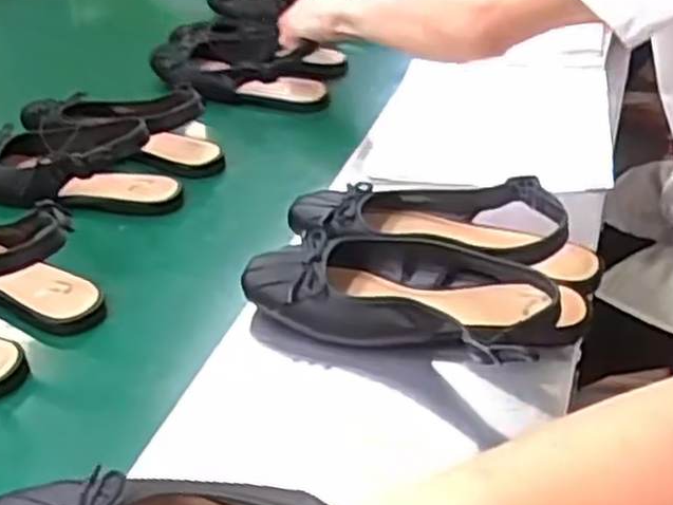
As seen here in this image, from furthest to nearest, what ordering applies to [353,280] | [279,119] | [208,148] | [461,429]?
[279,119] > [208,148] > [353,280] > [461,429]

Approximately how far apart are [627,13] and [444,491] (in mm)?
560

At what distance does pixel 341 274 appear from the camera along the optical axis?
64.9cm

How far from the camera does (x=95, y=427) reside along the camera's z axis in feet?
1.94

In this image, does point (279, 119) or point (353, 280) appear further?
point (279, 119)

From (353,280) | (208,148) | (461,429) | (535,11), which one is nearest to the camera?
(461,429)

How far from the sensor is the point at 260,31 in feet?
3.58

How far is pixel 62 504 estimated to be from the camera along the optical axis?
0.42 meters

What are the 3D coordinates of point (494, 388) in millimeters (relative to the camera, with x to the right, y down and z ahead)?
(119, 102, 625)

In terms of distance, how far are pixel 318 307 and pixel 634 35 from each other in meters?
0.41

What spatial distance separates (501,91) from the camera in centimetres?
105.1

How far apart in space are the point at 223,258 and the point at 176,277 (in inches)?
1.76

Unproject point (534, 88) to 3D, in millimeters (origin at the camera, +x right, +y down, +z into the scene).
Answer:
(246, -205, 1044)

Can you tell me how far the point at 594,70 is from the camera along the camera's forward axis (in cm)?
101.2

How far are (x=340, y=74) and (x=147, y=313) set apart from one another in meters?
0.51

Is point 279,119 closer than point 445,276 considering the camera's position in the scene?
No

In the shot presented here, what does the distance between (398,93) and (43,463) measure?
26.72 inches

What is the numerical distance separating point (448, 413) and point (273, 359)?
134mm

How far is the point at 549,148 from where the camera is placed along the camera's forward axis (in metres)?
1.14

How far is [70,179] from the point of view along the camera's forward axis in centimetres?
81.8

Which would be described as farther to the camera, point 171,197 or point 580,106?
point 580,106

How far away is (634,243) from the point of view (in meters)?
1.09

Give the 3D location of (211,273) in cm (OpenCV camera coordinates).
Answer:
(-11.0, 1.8, 73.8)
